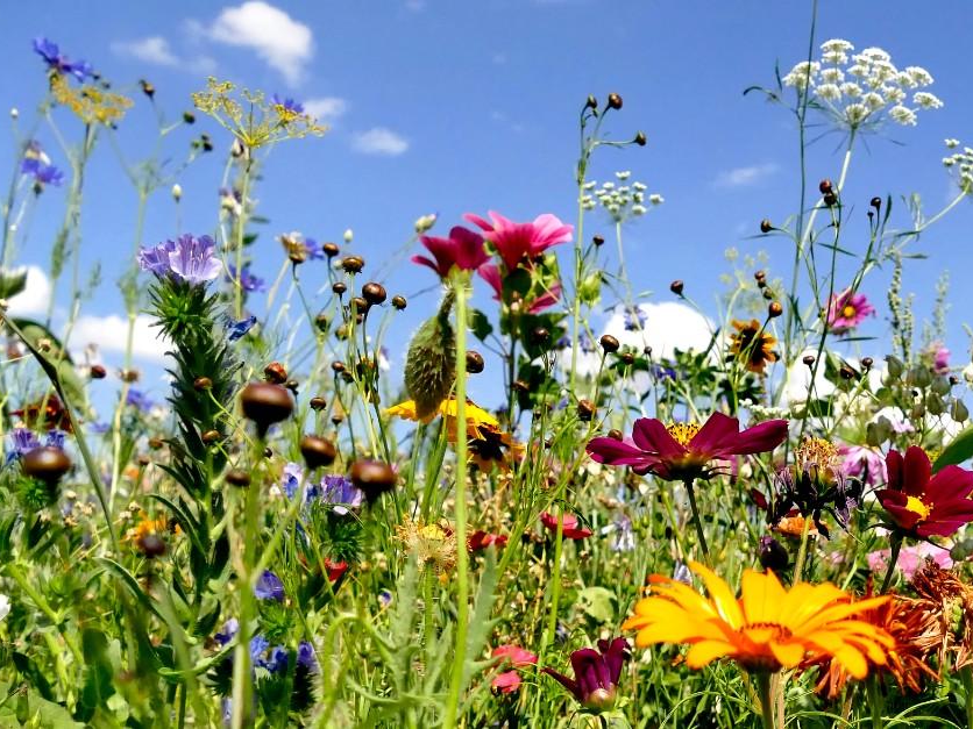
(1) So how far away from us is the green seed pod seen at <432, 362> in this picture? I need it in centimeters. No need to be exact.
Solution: About 44 cm.
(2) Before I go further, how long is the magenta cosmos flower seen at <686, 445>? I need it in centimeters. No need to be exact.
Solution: About 6 cm.
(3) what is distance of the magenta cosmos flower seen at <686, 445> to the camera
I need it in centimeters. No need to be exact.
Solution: About 41 cm.
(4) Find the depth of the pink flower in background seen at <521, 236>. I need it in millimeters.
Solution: About 557 mm.
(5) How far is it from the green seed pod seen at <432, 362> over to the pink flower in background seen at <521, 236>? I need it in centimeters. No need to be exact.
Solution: About 13 cm.
